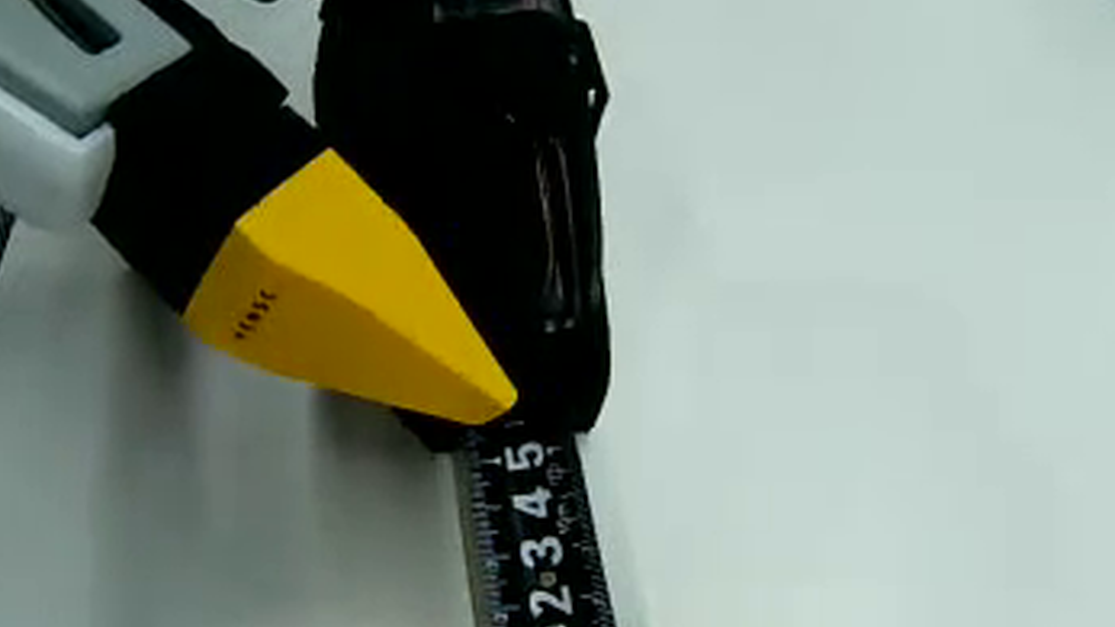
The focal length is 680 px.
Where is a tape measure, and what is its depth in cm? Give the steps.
Location: (538, 570)
Endpoints: (474, 585), (600, 557)
Span in pixels = √((600 - 474)² + (585 - 557)²) = 129 px
Physical span ≈ 2.3 cm
Distance = focal length × physical span / span in pixels = 680 × 2.3 / 129 = 12.1 cm
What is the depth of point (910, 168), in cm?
18.5
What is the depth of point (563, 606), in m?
0.112
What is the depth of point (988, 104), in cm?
19.8
